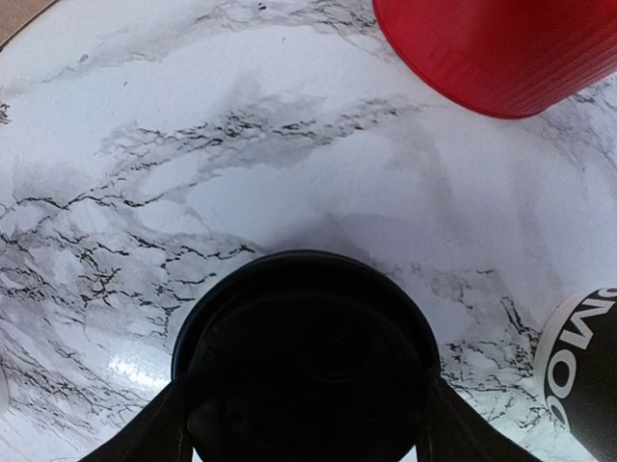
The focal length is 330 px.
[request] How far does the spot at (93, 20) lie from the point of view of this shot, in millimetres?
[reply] 122
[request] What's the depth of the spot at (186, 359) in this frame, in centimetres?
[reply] 9.7
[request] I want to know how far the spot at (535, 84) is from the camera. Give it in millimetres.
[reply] 85
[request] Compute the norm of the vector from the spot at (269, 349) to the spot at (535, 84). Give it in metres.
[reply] 0.120
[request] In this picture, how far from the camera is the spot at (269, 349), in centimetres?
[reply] 8.6
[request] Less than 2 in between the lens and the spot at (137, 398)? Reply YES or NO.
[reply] NO
